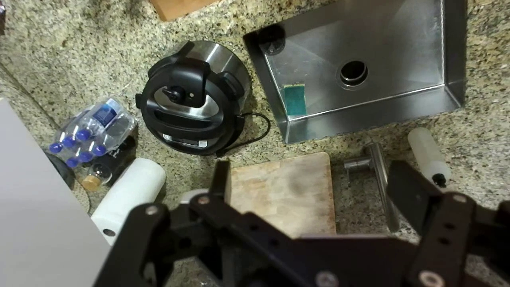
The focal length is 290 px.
> Which object has the smaller footprint in reality, the black pressure cooker or the green sponge? Return JSON.
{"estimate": "green sponge"}
> For the green sponge to end up at the black pressure cooker, does it shift right or left? Return JSON.
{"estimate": "left"}
> What depth direction, closer to the camera or farther from it, takes the black pressure cooker to the green sponge? Return JSON.
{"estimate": "farther"}
